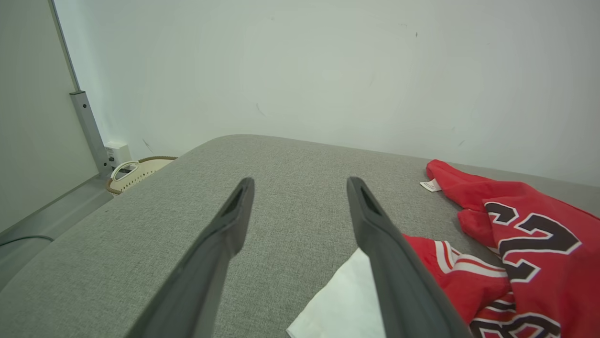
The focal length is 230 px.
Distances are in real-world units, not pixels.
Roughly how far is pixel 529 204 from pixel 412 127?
0.41 m

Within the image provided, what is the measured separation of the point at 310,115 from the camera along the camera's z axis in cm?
64.2

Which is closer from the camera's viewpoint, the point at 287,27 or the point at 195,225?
the point at 195,225

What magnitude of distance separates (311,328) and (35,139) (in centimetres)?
85.2

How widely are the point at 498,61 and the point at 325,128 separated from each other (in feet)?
1.37

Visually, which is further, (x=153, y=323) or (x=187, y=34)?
(x=187, y=34)

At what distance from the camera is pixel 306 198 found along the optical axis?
302 millimetres

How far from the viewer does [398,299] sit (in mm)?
60

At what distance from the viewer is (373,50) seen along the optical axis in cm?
55.4

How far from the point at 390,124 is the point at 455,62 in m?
0.19

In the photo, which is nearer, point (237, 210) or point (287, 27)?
point (237, 210)

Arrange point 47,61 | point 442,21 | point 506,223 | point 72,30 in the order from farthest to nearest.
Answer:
1. point 72,30
2. point 47,61
3. point 442,21
4. point 506,223

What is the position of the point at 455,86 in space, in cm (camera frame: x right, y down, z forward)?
(36.4, -19.3, 54.6)

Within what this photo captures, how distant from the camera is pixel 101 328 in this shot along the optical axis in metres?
0.17

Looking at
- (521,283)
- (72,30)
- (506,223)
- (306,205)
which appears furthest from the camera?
(72,30)

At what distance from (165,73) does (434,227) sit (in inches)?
30.40

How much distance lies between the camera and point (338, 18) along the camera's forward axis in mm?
544

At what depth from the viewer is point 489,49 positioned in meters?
0.50

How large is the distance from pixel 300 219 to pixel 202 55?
1.924ft

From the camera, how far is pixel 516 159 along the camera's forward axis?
0.58 m

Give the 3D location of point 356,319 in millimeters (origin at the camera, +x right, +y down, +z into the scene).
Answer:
(45, 120, 179)

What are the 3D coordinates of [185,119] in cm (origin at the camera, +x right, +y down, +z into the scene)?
(-36.0, -15.4, 72.4)

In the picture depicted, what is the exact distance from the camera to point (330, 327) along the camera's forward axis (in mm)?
175
